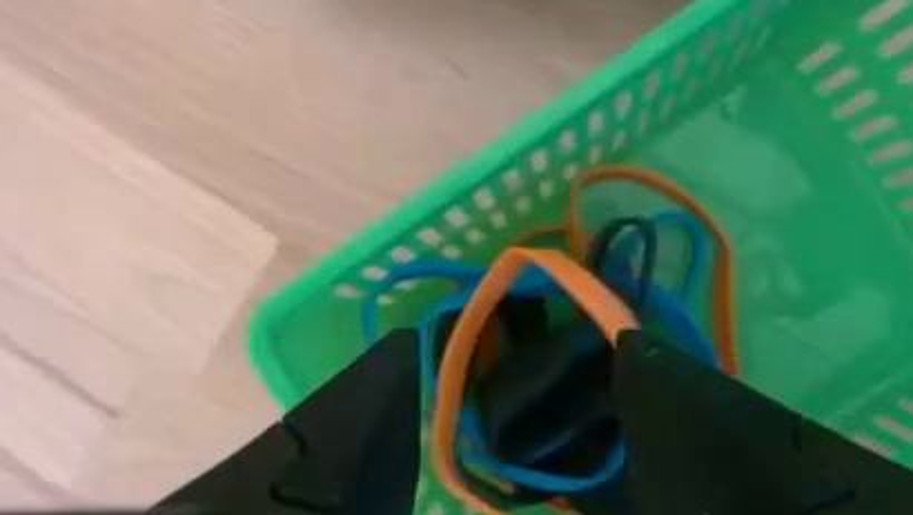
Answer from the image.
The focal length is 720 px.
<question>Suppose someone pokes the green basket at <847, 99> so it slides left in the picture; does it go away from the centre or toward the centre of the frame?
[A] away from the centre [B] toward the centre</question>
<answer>B</answer>
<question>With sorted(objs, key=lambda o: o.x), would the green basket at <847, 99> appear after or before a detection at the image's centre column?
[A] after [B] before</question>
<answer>A</answer>
